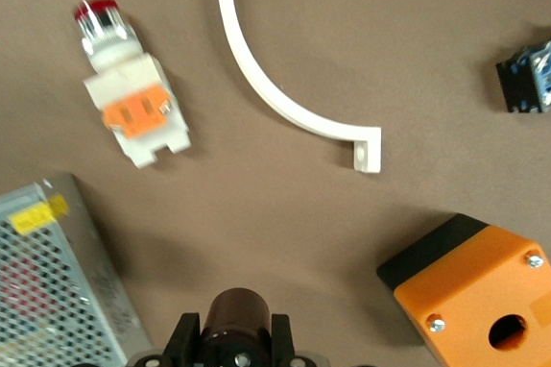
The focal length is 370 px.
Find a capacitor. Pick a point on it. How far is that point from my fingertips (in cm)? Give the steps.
Where the fingertips would meet: at (234, 349), depth ≈ 16.4 cm
Capacitor: at (233, 355), depth ≈ 13.6 cm
Forward = object depth - fingertip depth = 13.6 - 16.4 = -2.8 cm
Right of the fingertips ≈ 0.2 cm
Down from the fingertips ≈ -0.8 cm
Total distance = sqrt(forward^2 + right^2 + down^2) = sqrt((-2.8)^2 + 0.2^2 + (-0.8)^2) = 2.9 cm
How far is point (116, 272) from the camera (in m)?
0.238
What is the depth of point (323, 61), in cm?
21.8
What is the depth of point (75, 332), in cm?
20.6
